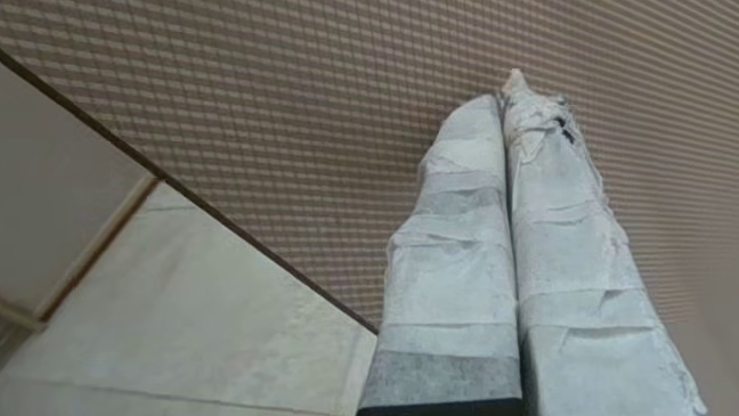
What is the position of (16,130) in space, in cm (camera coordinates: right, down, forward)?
(-59.9, -13.5, 130.9)

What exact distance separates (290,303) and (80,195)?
51.9 cm

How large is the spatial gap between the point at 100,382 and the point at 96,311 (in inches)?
6.23

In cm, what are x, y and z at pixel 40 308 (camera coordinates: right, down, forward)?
(-60.9, 18.4, 145.2)

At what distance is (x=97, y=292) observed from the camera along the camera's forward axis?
144.0 centimetres

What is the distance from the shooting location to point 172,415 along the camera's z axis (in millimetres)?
1169

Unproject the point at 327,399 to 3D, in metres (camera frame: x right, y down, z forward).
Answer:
(-0.054, 0.260, 1.036)

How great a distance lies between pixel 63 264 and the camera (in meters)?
1.449

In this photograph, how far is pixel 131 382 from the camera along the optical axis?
4.129 ft

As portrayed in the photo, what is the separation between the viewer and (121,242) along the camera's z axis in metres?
1.483

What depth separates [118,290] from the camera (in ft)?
4.627

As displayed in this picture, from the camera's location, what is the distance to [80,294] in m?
1.463

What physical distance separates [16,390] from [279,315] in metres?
0.578

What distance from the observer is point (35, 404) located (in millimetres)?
1358

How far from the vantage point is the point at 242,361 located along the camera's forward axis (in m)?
1.155
